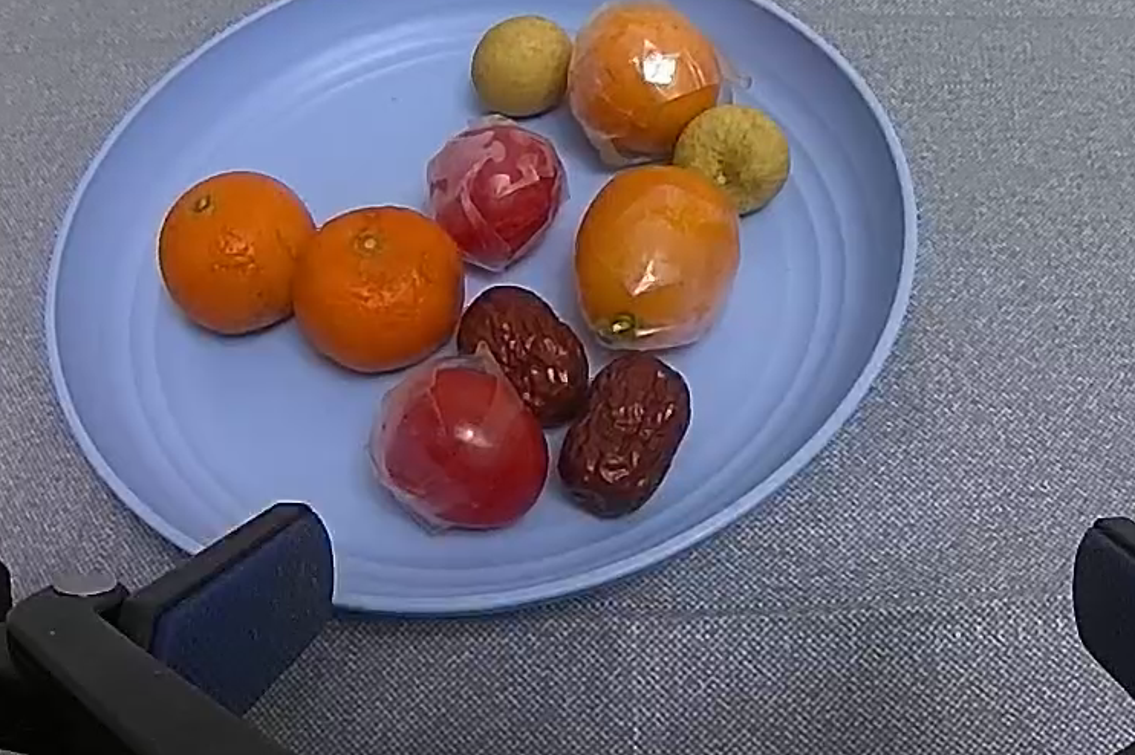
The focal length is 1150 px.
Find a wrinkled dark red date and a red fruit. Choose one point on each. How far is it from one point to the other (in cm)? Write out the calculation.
Wrinkled dark red date: at (617, 453), depth ≈ 21.7 cm
Red fruit: at (455, 445), depth ≈ 20.9 cm
Difference in the image plane ≈ 3.0 cm
Depth difference = 21.7 - 20.9 = 0.8 cm
Total distance = sqrt(difference in the image plane^2 + depth difference^2) = sqrt(3.0^2 + 0.8^2) = 3.1 cm
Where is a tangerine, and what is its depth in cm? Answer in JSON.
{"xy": [234, 239], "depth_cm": 24.0}
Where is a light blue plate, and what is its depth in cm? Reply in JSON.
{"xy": [335, 93], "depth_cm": 30.9}
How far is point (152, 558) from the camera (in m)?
0.22
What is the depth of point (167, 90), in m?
0.28
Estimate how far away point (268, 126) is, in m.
0.30
